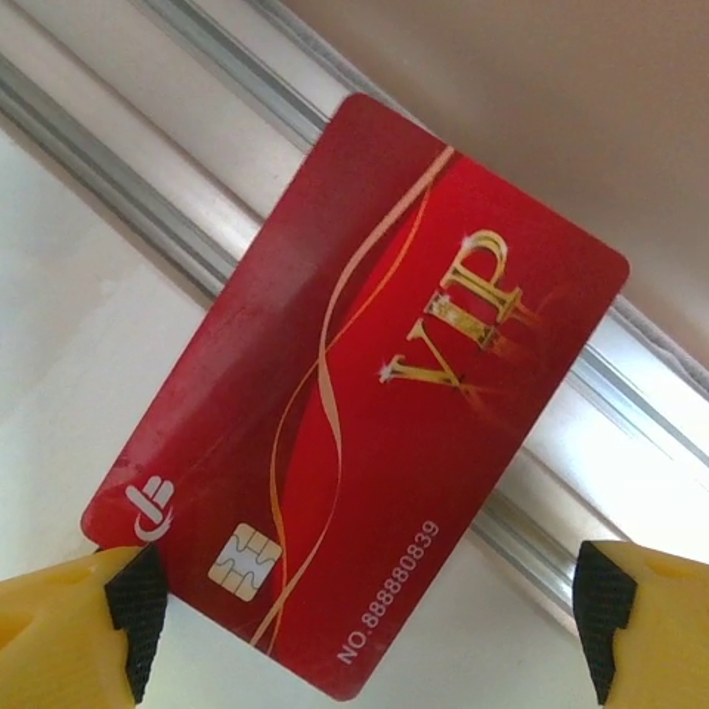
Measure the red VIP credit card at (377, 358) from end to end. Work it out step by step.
Actual size ≈ 8.0 cm
Opposite edges: (213, 617), (494, 174)
Apparent size = √((494 − 213)² + (617 − 174)²) = 525 px
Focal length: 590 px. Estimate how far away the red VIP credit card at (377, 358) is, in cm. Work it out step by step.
Distance = focal length × actual size / apparent size = 590 × 8.0 / 525 = 9.0 cm
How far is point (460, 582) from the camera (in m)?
0.096
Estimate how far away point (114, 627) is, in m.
0.078
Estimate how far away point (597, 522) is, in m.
0.098
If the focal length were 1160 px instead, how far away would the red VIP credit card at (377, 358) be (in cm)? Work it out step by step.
Distance = focal length × actual size / apparent size = 1160 × 8.0 / 525 = 17.7 cm
